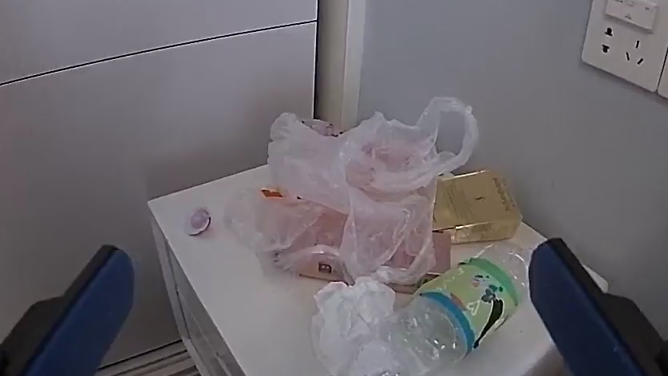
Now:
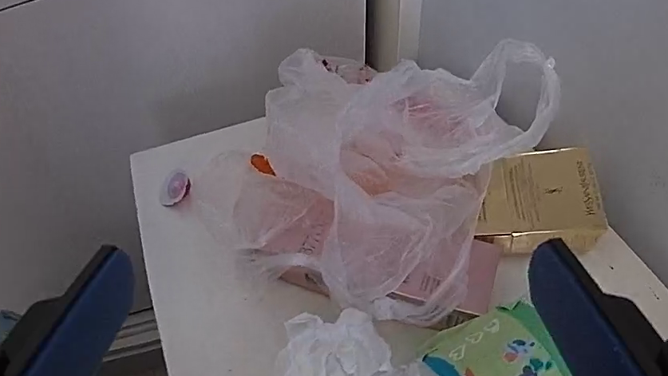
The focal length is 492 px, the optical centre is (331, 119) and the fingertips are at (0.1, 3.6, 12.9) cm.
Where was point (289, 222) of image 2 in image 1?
[304, 229]
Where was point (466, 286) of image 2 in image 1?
[434, 256]
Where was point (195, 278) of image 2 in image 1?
[234, 279]
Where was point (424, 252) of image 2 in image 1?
[405, 235]
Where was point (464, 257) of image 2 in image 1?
[429, 239]
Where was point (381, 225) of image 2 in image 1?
[378, 215]
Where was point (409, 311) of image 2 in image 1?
[399, 275]
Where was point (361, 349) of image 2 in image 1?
[373, 303]
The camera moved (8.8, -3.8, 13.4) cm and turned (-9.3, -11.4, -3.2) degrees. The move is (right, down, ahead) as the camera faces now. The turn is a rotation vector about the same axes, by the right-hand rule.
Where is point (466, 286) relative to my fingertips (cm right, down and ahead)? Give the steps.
Match in image 1: (434, 256)
Lens distortion: noticeable, but triangulation still works here
With the camera's turn undone = (434, 256) rotated by (9.3, 11.4, 3.2) degrees = (531, 187)
Disparity in y = 187 − 286 = -99 px
Pixels from centre = 187 − 119 = 68 px
Depth = (focal length × move down − pixels from centre × move ahead) / disparity = (492 × (-3.8) − 68 × 13.4) / (-99) = (-1869.6 − 911.2) / (-99) = -2780.8 / (-99) = 28.1 cm
Right of the camera ≈ 8.3 cm
Down from the camera ≈ 10.3 cm
Offset = (right, down, depth) − fingertips = (8.3, 10.3, 28.1) − (0.1, 3.6, 12.9) = (8.2, 6.7, 15.2) cm
Is that point where the fingertips would close? no
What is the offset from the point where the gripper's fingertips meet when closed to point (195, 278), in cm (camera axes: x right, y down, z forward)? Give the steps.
Match in image 1: (234, 279)
Lens distortion: noticeable, but triangulation still works here
With the camera's turn undone = (234, 279) rotated by (9.3, 11.4, 3.2) degrees = (329, 189)
Disparity in x = 329 − 195 = 134 px
Pixels from centre = 329 − 331 = -2 px
Depth = (focal length × move right − pixels from centre × move ahead) / disparity = (492 × 8.8 − (-2) × 13.4) / 134 = (4329.6 − (-26.8)) / 134 = 4356.4 / 134 = 32.5 cm
Right of the camera ≈ -9.6 cm
Down from the camera ≈ 11.2 cm
Offset = (right, down, depth) − fingertips = (-9.6, 11.2, 32.5) − (0.1, 3.6, 12.9) = (-9.7, 7.6, 19.6) cm
Is that point where the fingertips would close? no
